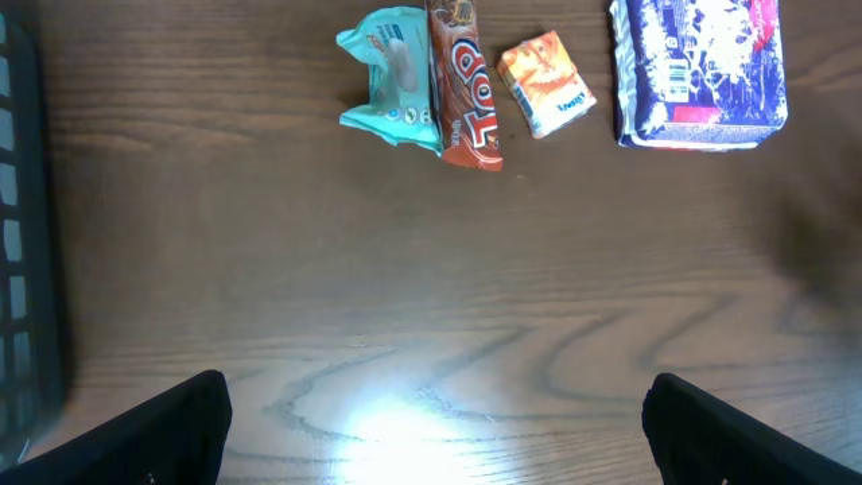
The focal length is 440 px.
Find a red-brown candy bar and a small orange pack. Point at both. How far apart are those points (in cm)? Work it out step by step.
Red-brown candy bar: at (463, 88), depth: about 33.7 cm
Small orange pack: at (547, 82), depth: about 34.6 cm
Offset across the image: about 6.7 cm
Depth offset = 34.6 - 33.7 = 0.9 cm
Distance = sqrt(offset across the image^2 + depth offset^2) = sqrt(6.7^2 + 0.9^2) = 6.8 cm
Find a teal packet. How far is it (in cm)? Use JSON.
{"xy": [388, 78], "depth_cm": 32.8}
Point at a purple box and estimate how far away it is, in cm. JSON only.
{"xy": [698, 68], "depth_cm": 33.2}
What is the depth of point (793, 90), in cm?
40.6
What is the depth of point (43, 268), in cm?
30.7
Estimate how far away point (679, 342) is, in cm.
38.1
